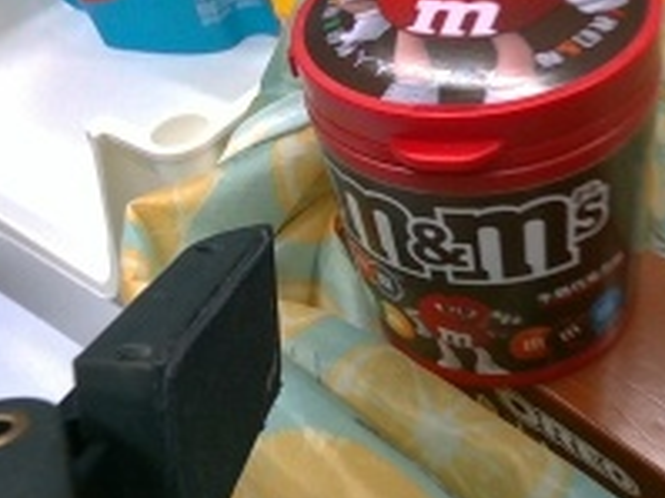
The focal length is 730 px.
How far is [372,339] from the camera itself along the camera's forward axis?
16.1cm

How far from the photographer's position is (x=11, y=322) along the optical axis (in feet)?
0.909

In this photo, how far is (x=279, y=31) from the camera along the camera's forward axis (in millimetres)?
384

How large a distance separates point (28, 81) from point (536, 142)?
1.157 ft

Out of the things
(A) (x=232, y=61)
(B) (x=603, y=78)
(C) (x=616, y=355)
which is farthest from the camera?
(A) (x=232, y=61)

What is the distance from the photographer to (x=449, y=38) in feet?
0.366

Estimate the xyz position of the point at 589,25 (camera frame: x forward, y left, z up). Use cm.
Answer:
(10.7, -4.0, 3.5)

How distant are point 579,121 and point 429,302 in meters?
0.048

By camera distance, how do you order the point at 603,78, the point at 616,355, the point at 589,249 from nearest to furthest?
1. the point at 603,78
2. the point at 589,249
3. the point at 616,355

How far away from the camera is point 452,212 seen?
0.115 m

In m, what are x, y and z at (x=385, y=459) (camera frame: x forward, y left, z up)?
(0.124, -0.010, -0.035)

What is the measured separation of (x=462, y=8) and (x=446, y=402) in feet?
0.253

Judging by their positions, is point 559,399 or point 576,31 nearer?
point 576,31

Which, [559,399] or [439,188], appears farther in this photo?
[559,399]

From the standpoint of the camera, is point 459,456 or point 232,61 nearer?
point 459,456

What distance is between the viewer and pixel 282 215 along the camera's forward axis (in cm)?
18.7

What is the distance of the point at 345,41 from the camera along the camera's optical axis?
0.392 ft

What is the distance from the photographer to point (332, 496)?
119mm

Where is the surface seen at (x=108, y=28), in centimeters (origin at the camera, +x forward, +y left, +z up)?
(40.1, 11.5, 11.6)

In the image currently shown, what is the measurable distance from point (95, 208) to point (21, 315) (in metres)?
0.054

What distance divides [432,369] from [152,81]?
0.272m

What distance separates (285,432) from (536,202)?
0.190ft

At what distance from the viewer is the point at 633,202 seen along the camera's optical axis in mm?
124
